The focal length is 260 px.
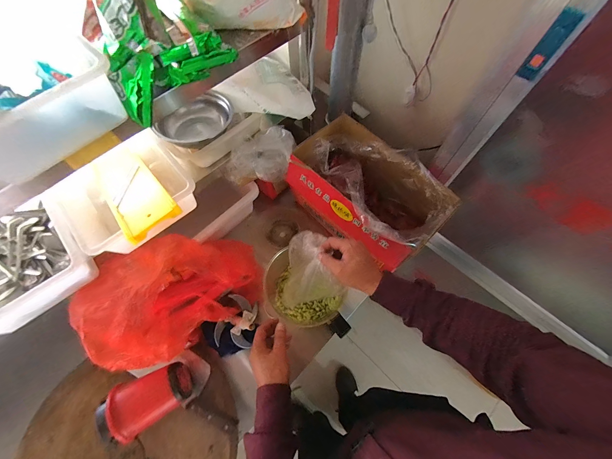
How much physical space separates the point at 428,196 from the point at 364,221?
177mm

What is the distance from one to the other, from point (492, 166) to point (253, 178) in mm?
560

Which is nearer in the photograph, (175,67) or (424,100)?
(175,67)

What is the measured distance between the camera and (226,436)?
0.56 metres

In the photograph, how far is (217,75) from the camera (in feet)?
2.36

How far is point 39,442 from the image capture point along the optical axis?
1.790ft

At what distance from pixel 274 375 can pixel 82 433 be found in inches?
18.89

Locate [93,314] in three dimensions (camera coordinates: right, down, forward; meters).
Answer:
(-0.419, 0.169, 0.507)

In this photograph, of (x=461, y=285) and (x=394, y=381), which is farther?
(x=394, y=381)

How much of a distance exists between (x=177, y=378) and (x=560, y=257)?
89.3 centimetres

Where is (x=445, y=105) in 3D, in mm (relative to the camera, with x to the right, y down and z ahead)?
(390, -346, 717)

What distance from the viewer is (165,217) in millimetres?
471

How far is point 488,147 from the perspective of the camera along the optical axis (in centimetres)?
53.4

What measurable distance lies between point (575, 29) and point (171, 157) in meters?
0.68

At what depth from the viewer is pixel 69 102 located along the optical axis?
1.135 ft

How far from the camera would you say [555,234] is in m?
0.56

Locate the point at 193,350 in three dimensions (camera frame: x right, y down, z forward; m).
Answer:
(-0.265, 0.287, 0.608)

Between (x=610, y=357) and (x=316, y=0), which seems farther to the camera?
(x=610, y=357)

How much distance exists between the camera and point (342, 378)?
1.27 m

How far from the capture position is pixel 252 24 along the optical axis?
488 mm

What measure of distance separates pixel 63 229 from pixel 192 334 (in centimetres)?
34.6

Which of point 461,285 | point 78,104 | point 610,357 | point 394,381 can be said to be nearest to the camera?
point 78,104

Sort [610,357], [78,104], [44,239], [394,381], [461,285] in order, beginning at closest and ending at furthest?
1. [78,104]
2. [44,239]
3. [610,357]
4. [461,285]
5. [394,381]
